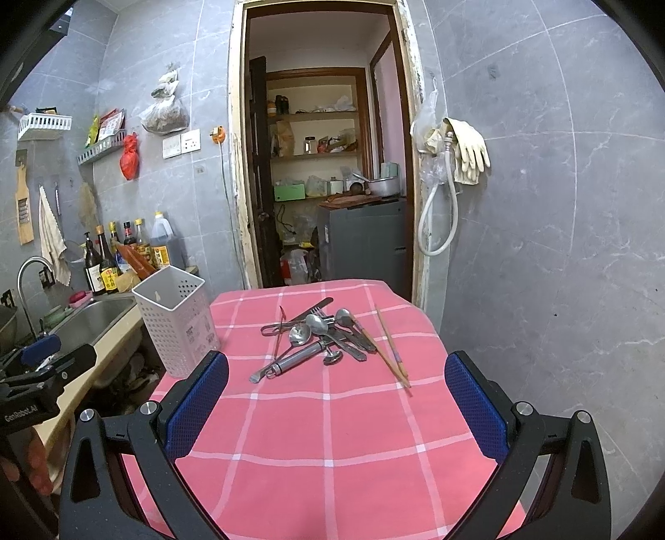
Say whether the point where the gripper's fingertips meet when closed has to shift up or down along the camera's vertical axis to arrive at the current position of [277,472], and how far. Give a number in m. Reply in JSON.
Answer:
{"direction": "down", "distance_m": 0.165}

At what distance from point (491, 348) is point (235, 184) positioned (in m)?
1.102

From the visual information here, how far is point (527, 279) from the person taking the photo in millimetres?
566

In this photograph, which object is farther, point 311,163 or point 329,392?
point 311,163

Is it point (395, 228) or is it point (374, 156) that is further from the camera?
point (374, 156)

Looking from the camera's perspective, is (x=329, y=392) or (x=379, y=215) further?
(x=379, y=215)

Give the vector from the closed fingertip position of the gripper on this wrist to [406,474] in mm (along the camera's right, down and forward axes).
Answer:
(74, 164, 71)

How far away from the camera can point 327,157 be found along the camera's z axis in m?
2.099

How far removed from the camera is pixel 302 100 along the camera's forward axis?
1853mm

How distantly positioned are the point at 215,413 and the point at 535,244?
0.787 meters

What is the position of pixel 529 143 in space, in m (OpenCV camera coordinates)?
(0.515, -0.361, 0.452)

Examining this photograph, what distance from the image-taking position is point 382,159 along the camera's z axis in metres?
1.849

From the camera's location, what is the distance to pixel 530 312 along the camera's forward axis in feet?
1.826

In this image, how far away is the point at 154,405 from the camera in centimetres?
6.2

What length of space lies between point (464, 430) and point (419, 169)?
3.074 feet

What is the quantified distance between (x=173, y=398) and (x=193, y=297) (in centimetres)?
33.8

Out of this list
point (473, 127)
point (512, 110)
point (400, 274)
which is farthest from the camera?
point (400, 274)

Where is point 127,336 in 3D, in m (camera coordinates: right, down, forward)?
(-0.508, 0.138, 0.465)

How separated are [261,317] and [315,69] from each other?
2.183 m

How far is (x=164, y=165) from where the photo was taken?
0.774 m

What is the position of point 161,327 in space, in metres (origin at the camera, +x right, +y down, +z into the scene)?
(-0.260, 0.070, 0.315)

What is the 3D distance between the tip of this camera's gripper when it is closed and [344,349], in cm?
29.1

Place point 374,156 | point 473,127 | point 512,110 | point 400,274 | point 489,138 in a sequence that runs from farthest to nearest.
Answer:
1. point 374,156
2. point 400,274
3. point 473,127
4. point 489,138
5. point 512,110

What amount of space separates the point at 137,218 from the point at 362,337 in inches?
40.85

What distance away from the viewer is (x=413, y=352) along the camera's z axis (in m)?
0.381

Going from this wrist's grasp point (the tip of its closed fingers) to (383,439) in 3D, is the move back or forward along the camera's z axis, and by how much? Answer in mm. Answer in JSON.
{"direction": "forward", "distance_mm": 119}

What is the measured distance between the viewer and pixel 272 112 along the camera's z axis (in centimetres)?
177.6
